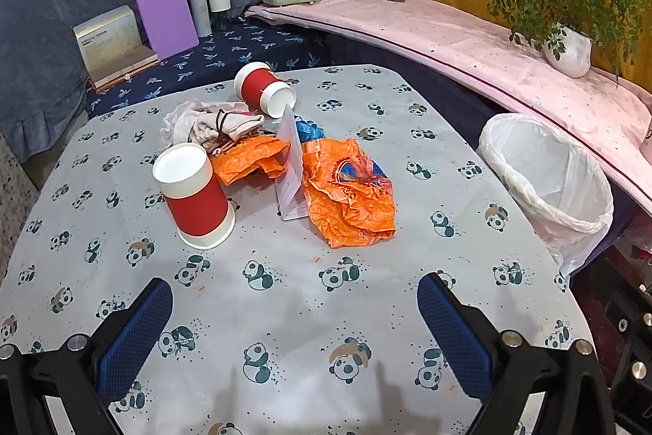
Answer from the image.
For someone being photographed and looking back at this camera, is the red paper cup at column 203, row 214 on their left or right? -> right
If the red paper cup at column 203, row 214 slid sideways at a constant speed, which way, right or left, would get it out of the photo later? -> right
